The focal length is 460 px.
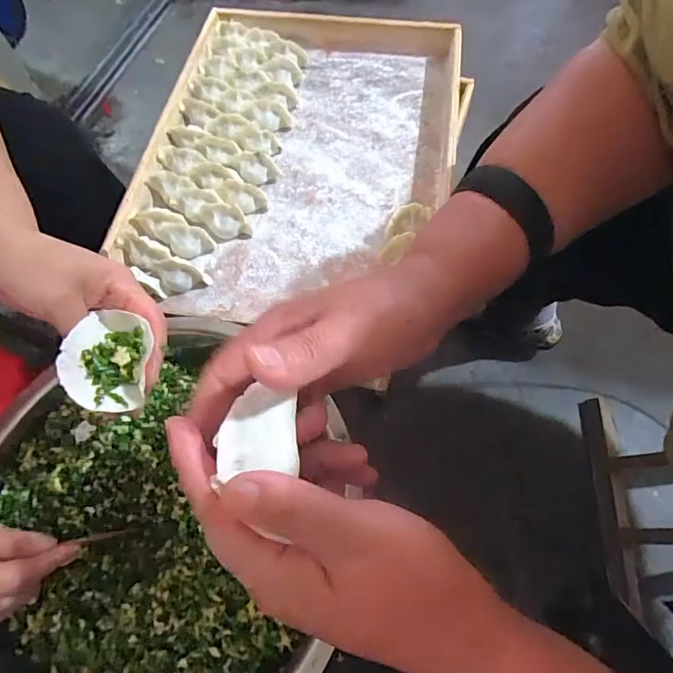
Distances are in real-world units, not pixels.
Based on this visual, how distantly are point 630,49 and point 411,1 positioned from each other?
1.51m

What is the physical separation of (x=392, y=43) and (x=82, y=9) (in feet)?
3.75

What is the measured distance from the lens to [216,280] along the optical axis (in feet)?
1.61

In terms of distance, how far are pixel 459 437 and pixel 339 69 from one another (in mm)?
610

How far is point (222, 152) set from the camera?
1.799 feet

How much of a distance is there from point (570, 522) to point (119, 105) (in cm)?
133.7

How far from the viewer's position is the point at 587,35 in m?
1.24

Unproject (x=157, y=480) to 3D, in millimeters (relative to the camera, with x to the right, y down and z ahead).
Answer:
(-159, 130, 424)

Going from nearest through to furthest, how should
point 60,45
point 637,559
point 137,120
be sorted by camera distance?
point 637,559 < point 137,120 < point 60,45

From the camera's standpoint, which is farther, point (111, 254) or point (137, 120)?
point (137, 120)

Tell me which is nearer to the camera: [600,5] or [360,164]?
[360,164]

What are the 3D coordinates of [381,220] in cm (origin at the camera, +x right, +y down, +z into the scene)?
(5.3, -13.2, 51.8)

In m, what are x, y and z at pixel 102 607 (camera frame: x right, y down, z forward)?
(-0.193, 0.226, 0.396)

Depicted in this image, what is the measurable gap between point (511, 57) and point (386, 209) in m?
1.01

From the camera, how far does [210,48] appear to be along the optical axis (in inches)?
24.47

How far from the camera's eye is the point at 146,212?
494 millimetres

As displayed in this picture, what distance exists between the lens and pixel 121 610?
0.39 m

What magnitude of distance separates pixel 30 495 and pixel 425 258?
1.275 feet

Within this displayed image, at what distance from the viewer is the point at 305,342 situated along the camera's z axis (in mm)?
193

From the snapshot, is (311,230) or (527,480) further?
(527,480)

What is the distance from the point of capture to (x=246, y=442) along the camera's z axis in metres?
0.20

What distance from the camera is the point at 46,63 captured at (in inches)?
47.19

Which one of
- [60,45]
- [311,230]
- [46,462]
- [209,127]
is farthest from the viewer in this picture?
[60,45]
